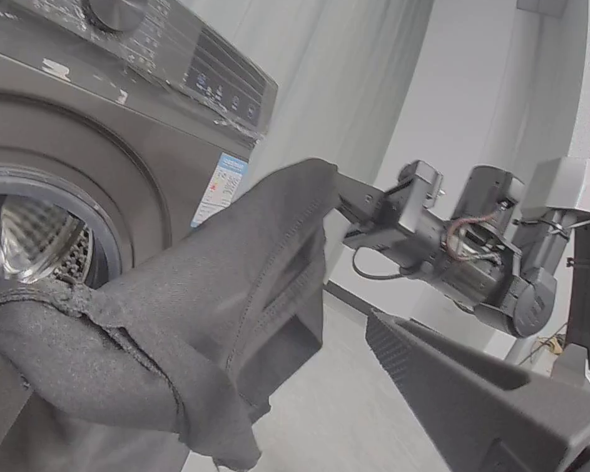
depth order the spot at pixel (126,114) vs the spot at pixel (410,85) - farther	The spot at pixel (410,85).
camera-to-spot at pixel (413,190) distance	10.3 inches.
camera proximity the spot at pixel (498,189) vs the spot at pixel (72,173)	The spot at pixel (72,173).
